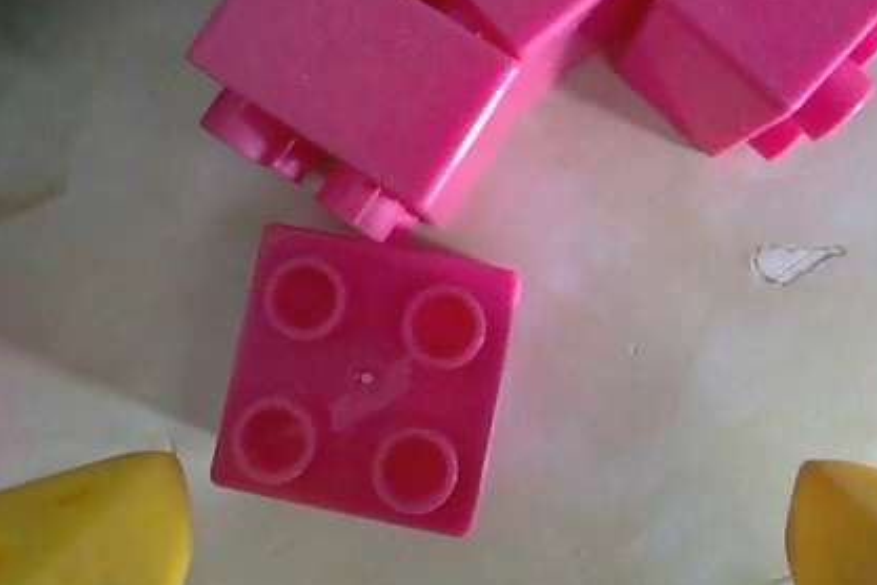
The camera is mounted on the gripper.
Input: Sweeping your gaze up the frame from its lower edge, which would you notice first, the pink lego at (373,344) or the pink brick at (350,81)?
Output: The pink lego.
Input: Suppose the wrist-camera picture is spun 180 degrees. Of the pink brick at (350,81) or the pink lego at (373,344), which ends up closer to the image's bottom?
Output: The pink brick.
